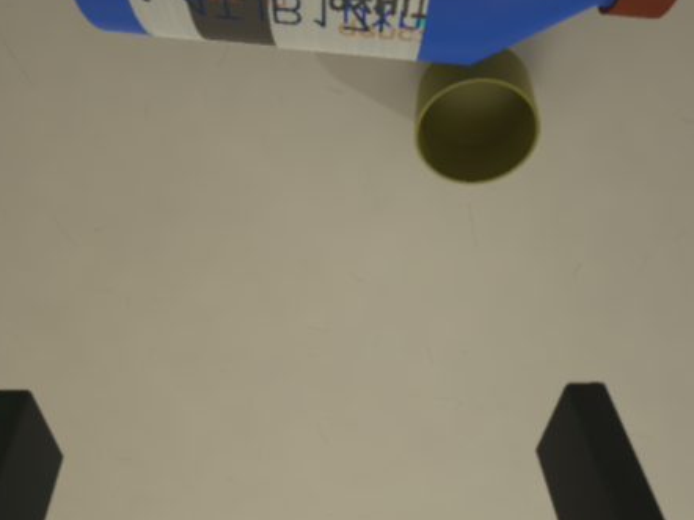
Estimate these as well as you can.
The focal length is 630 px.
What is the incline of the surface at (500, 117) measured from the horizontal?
0°

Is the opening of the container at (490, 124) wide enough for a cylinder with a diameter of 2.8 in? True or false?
False

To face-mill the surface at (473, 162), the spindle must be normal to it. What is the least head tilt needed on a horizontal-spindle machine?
0°

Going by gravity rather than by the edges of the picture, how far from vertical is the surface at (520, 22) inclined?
50°

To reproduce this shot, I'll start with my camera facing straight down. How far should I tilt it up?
44°

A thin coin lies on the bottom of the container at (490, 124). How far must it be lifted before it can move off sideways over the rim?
0.9 in

